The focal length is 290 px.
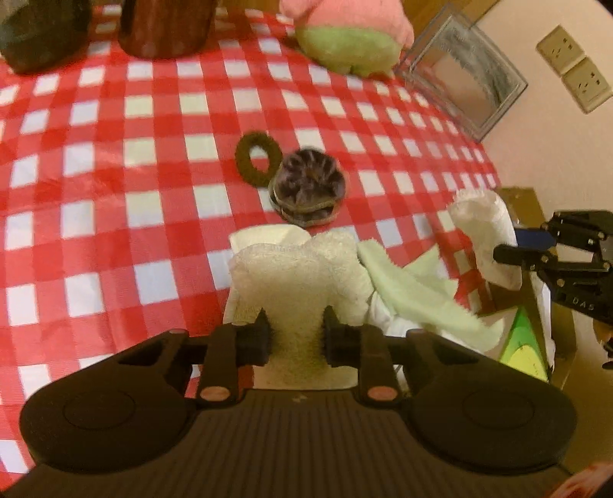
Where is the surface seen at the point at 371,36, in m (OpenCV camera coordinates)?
(0.088, -0.249, 0.271)

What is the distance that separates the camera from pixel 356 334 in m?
0.103

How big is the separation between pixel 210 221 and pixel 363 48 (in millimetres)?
281

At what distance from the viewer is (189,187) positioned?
208 mm

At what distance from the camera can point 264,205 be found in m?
0.231

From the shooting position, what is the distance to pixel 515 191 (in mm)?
353

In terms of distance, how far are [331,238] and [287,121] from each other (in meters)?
0.155

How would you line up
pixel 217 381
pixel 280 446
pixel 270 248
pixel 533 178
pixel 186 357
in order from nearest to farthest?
pixel 280 446, pixel 217 381, pixel 186 357, pixel 270 248, pixel 533 178

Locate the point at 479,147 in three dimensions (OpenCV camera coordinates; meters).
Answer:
(0.357, -0.189, 0.462)

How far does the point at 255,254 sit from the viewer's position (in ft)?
0.462

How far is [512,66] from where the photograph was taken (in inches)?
12.81

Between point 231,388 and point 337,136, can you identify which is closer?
point 231,388

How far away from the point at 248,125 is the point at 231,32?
0.172 m

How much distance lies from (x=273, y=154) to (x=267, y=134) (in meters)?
0.024

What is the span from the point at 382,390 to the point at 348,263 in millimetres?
116

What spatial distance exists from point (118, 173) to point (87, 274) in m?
0.080

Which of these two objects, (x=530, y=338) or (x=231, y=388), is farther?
(x=530, y=338)

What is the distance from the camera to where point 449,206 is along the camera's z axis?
0.710ft

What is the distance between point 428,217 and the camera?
0.307 metres

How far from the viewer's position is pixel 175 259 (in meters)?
0.186

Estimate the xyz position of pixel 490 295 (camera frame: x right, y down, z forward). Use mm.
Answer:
(258, 71, 318)

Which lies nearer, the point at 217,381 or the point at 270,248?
the point at 217,381

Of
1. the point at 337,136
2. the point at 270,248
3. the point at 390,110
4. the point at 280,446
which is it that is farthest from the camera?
the point at 390,110
